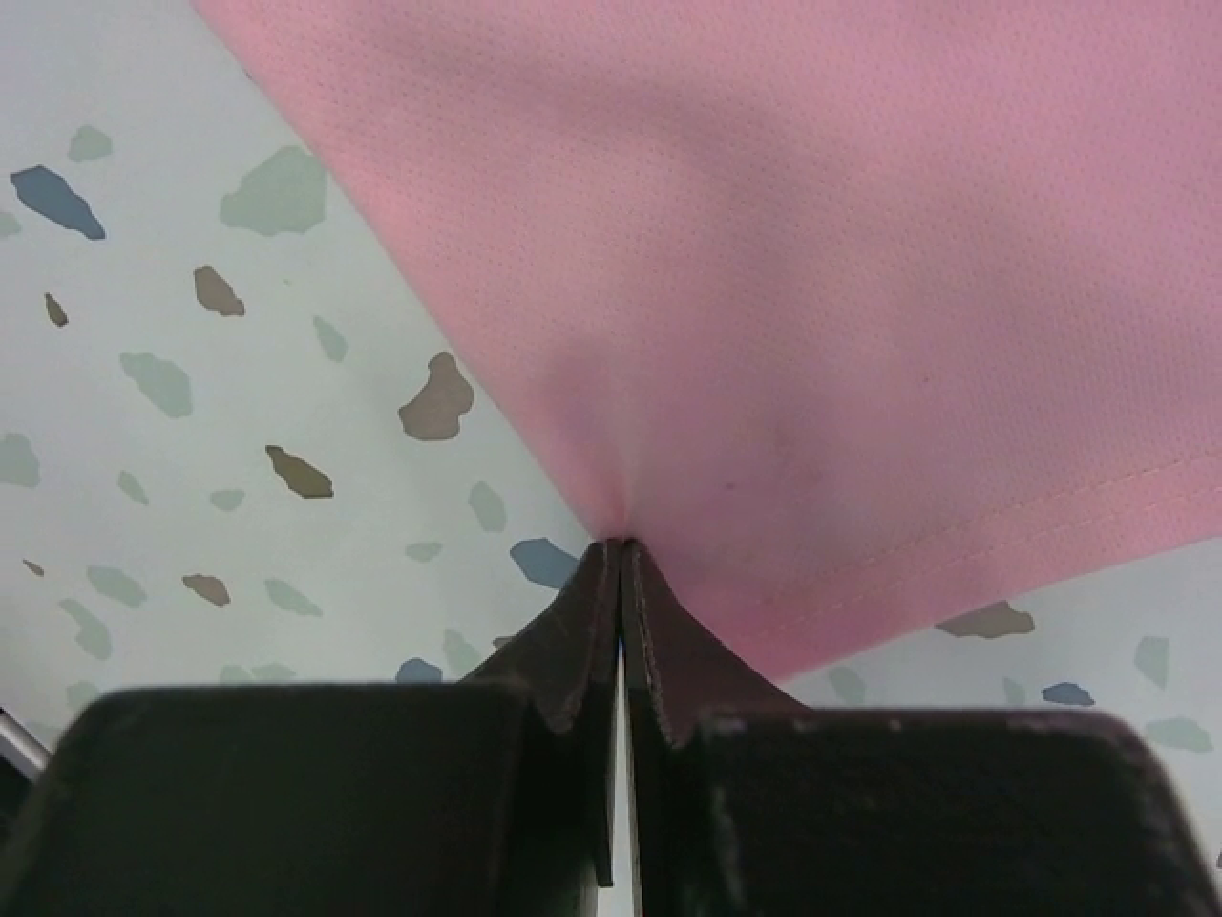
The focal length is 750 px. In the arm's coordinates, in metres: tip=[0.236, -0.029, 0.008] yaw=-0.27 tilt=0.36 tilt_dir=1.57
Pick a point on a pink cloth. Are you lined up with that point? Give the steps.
Pink cloth: pixel (802, 287)
Going straight down, the gripper lands at: (620, 555)
Gap right in the picture ≈ 0.029 m
Gap up in the picture ≈ 0.056 m
Picture right, in the arm's axes = (cos(yaw), sin(yaw)) = (cos(-0.27), sin(-0.27)) = (0.964, -0.267)
Picture up, in the arm's axes = (-sin(yaw), cos(yaw)) = (0.267, 0.964)
Move = gap right · picture right + gap up · picture up = 0.029 · (0.964, -0.267) + 0.056 · (0.267, 0.964) = (0.043, 0.046) m
New position = tip + move = (0.236, -0.029) + (0.043, 0.046) = (0.279, 0.017) m
Distance to move = √(0.043² + 0.046²) = 0.063 m
Lined up (within 0.02 m)? 0.063 ≥ 0.02, so no
